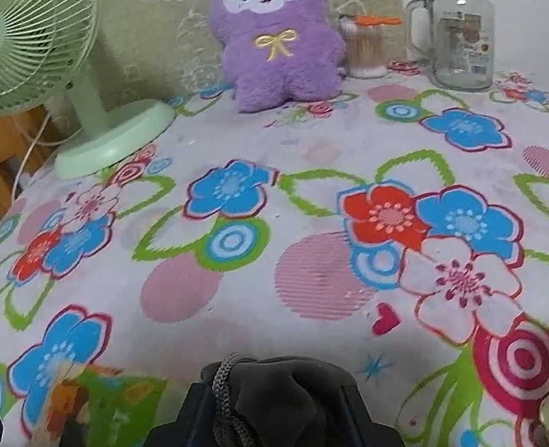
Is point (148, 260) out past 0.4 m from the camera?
no

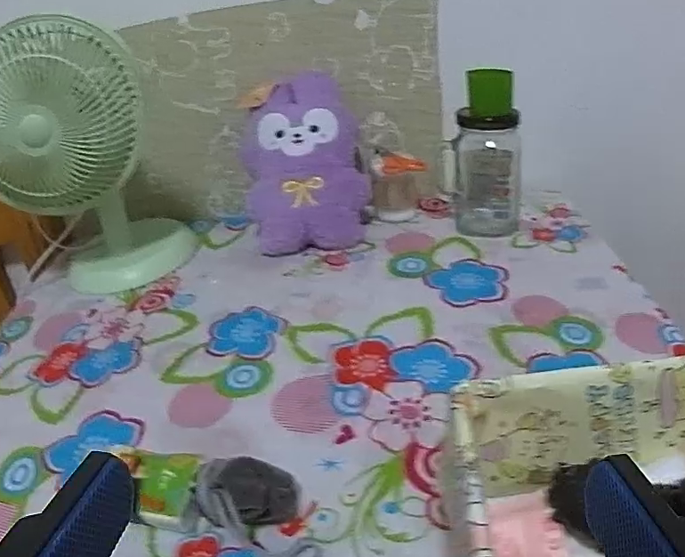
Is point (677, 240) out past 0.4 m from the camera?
yes

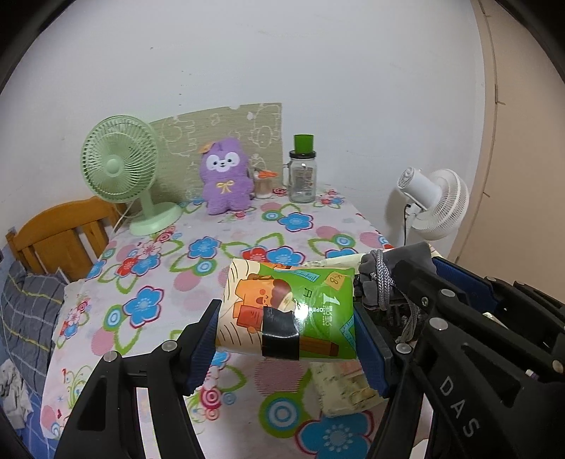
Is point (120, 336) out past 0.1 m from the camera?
yes

